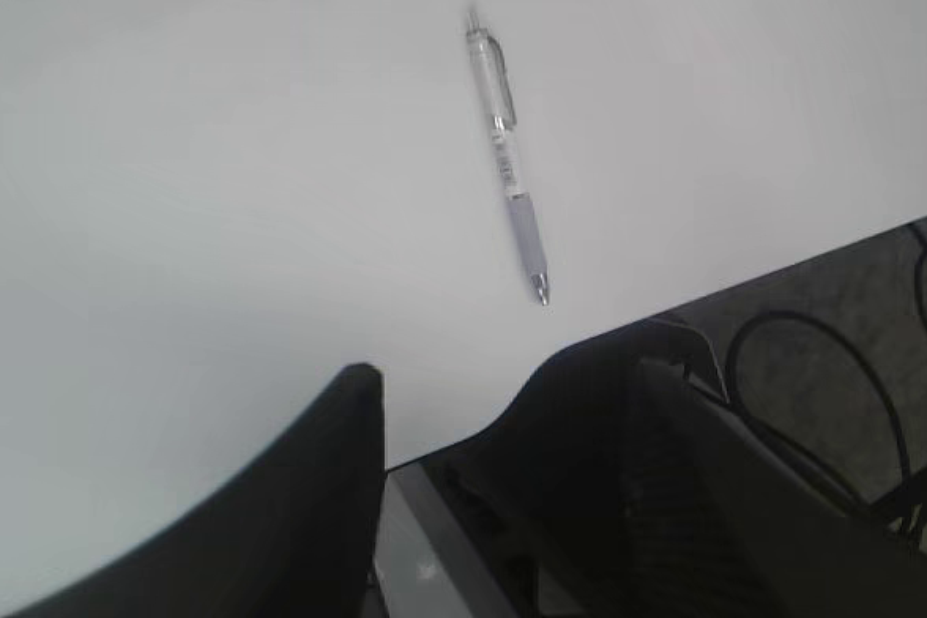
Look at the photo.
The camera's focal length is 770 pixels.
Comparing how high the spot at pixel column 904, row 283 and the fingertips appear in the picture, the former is higher.
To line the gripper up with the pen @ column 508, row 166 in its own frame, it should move 0.3 centimetres to the right and 4.0 centimetres down.
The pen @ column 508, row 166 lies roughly 26.0 centimetres from the fingertips.
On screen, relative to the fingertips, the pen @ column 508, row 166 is higher.
